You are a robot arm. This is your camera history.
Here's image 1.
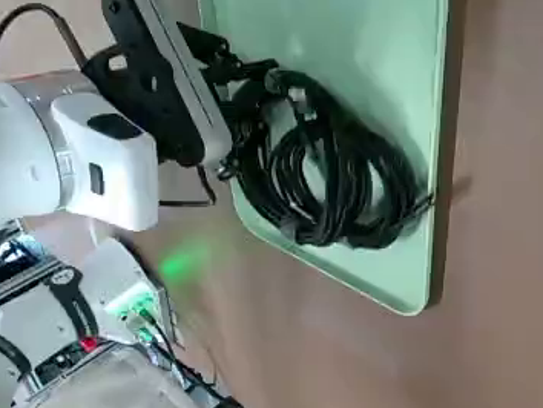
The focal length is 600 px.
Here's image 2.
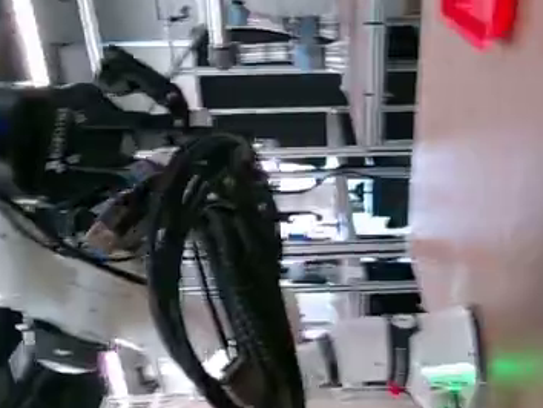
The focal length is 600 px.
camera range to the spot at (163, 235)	278 millimetres
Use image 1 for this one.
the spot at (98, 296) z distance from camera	1020 millimetres
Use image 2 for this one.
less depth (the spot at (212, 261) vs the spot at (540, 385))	the spot at (212, 261)
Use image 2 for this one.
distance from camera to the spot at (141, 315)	439 millimetres
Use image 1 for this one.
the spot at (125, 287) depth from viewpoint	1038 millimetres
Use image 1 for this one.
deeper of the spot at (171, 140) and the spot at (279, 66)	the spot at (279, 66)
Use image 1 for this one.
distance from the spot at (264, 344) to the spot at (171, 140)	539 millimetres
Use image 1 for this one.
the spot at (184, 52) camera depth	375 millimetres
